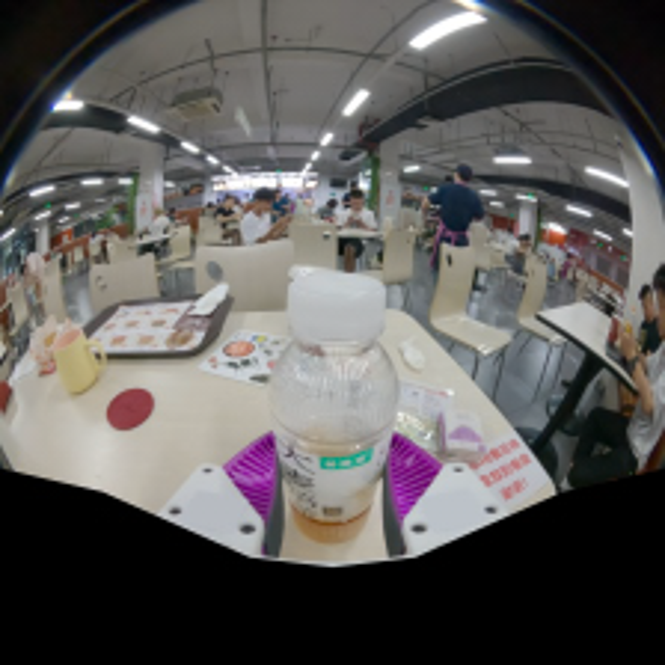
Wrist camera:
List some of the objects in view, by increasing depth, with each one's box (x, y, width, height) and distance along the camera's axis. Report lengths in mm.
1. red round coaster: [107, 389, 47, 41], 269 mm
2. beige chair: [196, 240, 98, 72], 831 mm
3. beige chair: [430, 243, 81, 134], 1401 mm
4. beige chair: [517, 261, 50, 137], 1487 mm
5. beige chair: [288, 226, 50, 44], 1730 mm
6. beige chair: [365, 232, 51, 77], 1831 mm
7. beige chair: [157, 226, 36, 53], 2906 mm
8. beige chair: [490, 246, 18, 39], 3540 mm

